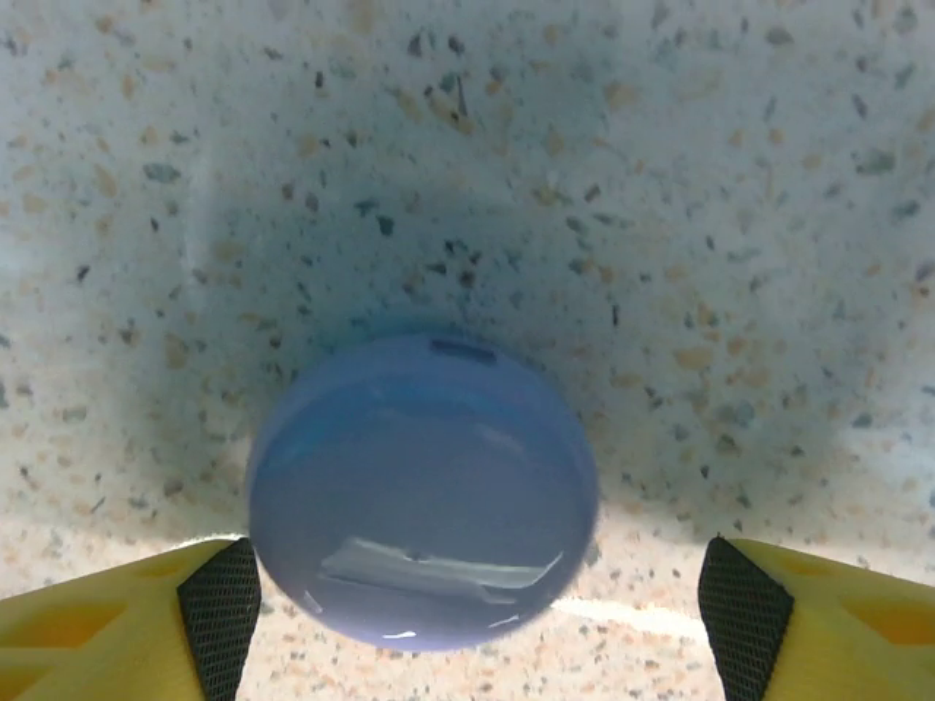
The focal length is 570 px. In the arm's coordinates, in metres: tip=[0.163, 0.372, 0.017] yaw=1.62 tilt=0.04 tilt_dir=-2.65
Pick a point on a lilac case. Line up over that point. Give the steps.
Lilac case: at (424, 489)
Where the gripper would land: (478, 568)
Error right in the image ≈ -0.007 m
Error up in the image ≈ 0.021 m
Image right, in the arm's axes = (cos(yaw), sin(yaw)) = (cos(1.62), sin(1.62)) = (-0.049, 0.999)
Image up, in the arm's axes = (-sin(yaw), cos(yaw)) = (-0.999, -0.049)
Move = error right · image right + error up · image up = -0.007 · (-0.049, 0.999) + 0.021 · (-0.999, -0.049) = (-0.021, -0.008) m
New position = tip + move = (0.163, 0.372) + (-0.021, -0.008) = (0.142, 0.364) m
Distance to move = √((-0.021)² + (-0.008)²) = 0.022 m
Lined up already (within 0.02 m)? 0.022 ≥ 0.02, so no
